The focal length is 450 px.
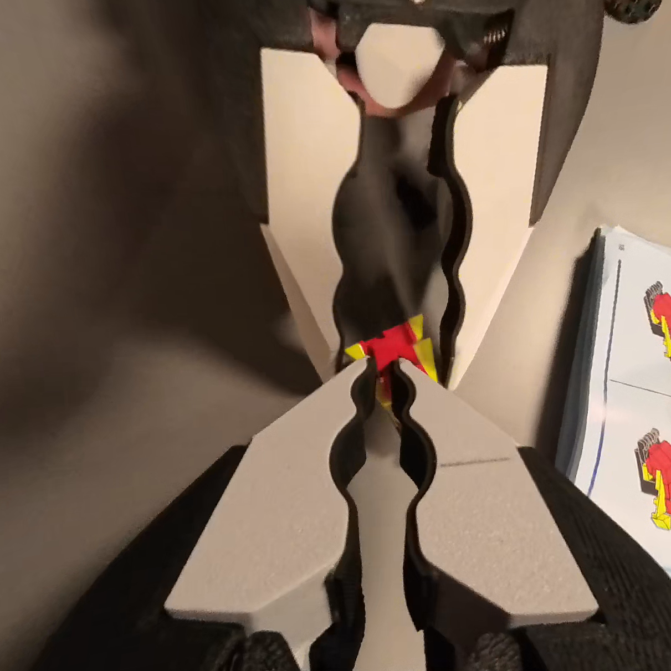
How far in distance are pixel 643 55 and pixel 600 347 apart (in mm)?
157

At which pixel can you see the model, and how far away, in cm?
(394,340), 15.9 cm

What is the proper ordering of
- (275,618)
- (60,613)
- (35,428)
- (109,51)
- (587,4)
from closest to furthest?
1. (275,618)
2. (587,4)
3. (60,613)
4. (35,428)
5. (109,51)

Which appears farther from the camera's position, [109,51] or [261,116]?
[109,51]

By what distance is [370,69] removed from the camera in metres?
0.14

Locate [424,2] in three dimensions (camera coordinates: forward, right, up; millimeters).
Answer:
(115, 22, 75)

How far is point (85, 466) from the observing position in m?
0.17

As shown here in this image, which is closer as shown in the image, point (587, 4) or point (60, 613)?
point (587, 4)

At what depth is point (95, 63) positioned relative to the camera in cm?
21.7

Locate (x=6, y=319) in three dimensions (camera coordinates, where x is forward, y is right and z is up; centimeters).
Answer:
(18.3, -11.9, 0.2)

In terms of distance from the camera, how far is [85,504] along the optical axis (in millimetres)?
162

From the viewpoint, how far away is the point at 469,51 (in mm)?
123

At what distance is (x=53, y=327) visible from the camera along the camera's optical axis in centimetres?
18.2

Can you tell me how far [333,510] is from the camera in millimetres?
77

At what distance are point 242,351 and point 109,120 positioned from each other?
111mm

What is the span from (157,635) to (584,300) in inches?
7.41

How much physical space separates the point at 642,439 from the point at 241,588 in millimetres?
150

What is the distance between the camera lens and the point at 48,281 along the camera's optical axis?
0.616ft
